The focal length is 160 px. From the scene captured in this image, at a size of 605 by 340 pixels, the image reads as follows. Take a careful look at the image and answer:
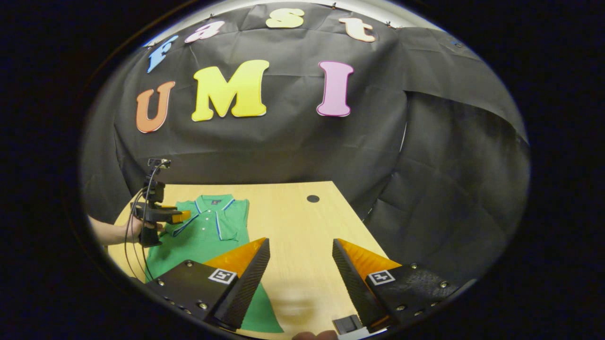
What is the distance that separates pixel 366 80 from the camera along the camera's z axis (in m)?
0.537

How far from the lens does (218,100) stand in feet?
1.640

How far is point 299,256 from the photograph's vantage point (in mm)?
345

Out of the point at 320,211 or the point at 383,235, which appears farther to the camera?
the point at 383,235

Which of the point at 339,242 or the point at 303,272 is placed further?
the point at 303,272

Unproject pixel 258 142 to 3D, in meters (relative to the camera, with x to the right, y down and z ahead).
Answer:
(-0.190, -0.153, 0.617)

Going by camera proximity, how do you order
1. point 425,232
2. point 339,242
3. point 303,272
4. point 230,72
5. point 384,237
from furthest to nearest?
point 384,237, point 425,232, point 230,72, point 303,272, point 339,242

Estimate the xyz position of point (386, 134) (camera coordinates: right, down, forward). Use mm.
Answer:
(436, -237, 682)

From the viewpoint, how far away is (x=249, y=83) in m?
0.495

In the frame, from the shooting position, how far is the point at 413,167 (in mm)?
648

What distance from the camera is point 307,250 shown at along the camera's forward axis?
365mm

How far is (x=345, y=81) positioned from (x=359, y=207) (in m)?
0.814

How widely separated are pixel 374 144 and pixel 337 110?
276 millimetres

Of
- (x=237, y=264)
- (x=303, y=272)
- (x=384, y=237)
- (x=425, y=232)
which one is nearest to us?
(x=237, y=264)

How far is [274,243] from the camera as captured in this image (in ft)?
1.255

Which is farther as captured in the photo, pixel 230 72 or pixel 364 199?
pixel 364 199

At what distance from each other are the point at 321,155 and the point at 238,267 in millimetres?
652

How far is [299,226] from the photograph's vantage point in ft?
1.491

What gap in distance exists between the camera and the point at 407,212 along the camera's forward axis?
26.93 inches

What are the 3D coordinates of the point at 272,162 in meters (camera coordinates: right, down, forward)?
(-0.139, -0.059, 0.673)

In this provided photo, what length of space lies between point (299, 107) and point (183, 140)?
1.869ft

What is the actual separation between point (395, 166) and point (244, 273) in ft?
2.946

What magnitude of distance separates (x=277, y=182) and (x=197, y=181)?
426mm
